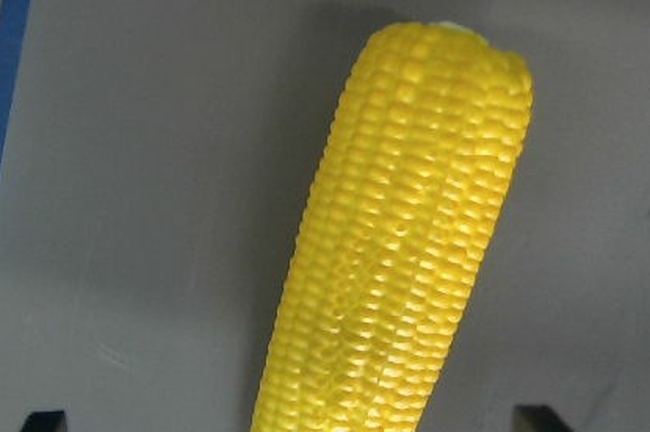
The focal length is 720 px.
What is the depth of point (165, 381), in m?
0.24
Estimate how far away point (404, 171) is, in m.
0.19
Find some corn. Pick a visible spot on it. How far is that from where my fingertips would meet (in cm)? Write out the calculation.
Where the fingertips would meet: pixel (282, 425), depth ≈ 16.0 cm
Corn: pixel (429, 127), depth ≈ 18.6 cm
Ahead = object depth - fingertip depth = 18.6 - 16.0 = 2.6 cm
Right of the fingertips ≈ 4.0 cm
Down from the fingertips ≈ -6.7 cm
Straight-line distance = √(ahead² + right² + down²) = √(2.6² + 4.0² + (-6.7)²) = 8.2 cm
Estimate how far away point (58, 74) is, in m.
0.24
